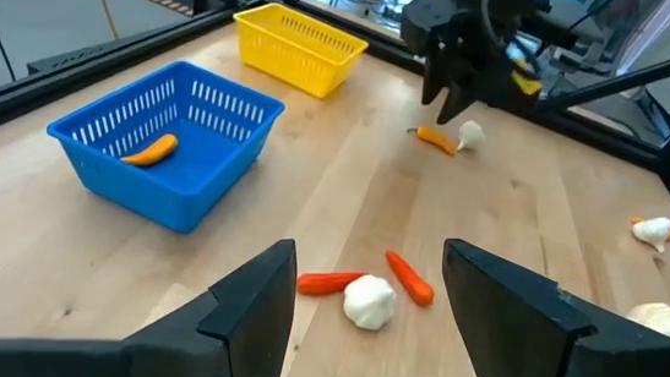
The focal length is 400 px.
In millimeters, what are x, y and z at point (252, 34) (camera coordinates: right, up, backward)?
(-102, 190, -492)

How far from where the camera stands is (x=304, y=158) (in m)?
0.41

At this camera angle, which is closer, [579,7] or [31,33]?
[579,7]

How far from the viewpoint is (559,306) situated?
6.7 centimetres

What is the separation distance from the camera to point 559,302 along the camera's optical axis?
6.9 cm

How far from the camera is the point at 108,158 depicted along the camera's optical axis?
252 millimetres

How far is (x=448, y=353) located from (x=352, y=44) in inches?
16.80

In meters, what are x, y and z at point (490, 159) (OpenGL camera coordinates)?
(0.203, 0.037, -0.519)

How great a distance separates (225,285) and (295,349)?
0.644ft

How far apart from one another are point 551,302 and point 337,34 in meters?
0.55

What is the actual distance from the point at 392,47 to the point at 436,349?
556mm

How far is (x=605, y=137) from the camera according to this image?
2.134ft

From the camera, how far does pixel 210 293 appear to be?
0.07 metres

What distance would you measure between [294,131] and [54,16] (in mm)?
2449

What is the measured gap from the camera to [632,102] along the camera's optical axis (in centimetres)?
352.2

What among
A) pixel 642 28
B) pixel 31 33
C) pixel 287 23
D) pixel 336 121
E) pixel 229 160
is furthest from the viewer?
pixel 642 28

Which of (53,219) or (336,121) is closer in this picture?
(53,219)

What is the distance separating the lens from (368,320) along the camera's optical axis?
0.27m

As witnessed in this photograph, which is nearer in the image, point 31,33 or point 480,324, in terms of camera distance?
point 480,324

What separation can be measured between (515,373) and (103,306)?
0.24 metres

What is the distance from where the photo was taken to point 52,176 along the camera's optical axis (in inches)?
11.84

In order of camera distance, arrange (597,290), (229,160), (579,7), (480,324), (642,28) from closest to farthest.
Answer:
(480,324), (229,160), (597,290), (579,7), (642,28)

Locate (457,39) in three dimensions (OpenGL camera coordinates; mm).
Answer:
(119, 145, -388)
